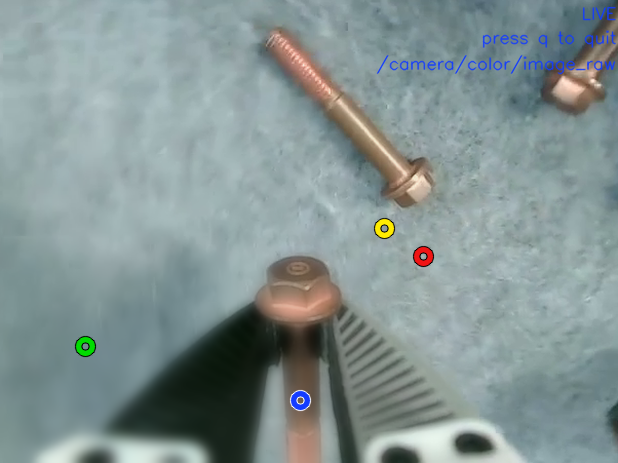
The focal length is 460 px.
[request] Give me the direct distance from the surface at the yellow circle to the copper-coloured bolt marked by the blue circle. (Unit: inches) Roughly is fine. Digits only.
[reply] 3
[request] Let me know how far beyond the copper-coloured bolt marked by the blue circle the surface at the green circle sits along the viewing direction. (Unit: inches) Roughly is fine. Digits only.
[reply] 3
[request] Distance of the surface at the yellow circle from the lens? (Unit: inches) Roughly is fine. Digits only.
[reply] 7
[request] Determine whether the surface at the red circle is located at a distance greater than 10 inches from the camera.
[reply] nope
